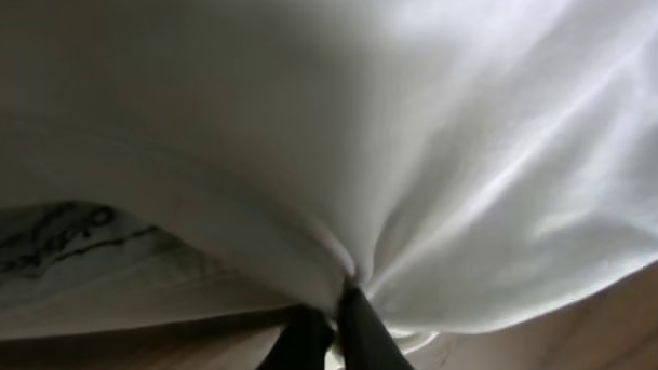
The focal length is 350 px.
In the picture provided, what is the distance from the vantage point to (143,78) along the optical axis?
0.072m

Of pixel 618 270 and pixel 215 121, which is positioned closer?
pixel 215 121

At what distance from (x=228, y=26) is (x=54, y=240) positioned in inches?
2.38

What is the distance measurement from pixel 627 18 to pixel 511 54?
0.036 metres

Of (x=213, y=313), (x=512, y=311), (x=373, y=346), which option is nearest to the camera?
(x=373, y=346)

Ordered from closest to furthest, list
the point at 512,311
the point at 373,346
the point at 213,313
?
the point at 373,346 → the point at 213,313 → the point at 512,311

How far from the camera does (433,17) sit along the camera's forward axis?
0.084m

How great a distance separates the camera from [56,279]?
0.079 m

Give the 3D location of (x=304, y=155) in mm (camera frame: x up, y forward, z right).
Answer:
(7, 88, -6)

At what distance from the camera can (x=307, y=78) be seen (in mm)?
82

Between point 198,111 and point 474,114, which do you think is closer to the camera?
point 198,111

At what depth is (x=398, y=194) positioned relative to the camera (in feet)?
0.322

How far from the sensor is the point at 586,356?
5.24 inches

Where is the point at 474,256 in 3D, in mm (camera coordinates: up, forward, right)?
(-23, 110, 46)

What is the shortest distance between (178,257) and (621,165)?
138 mm

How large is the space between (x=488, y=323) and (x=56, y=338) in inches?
4.80

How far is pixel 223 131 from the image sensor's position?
0.265 feet

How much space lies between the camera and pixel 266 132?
0.274 ft

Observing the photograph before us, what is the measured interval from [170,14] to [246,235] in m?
0.051

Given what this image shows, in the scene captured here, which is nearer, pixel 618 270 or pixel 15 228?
pixel 15 228

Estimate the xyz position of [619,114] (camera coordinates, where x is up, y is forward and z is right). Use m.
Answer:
(0.022, 0.109, 0.092)

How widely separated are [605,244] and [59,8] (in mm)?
165

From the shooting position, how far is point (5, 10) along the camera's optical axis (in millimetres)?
64
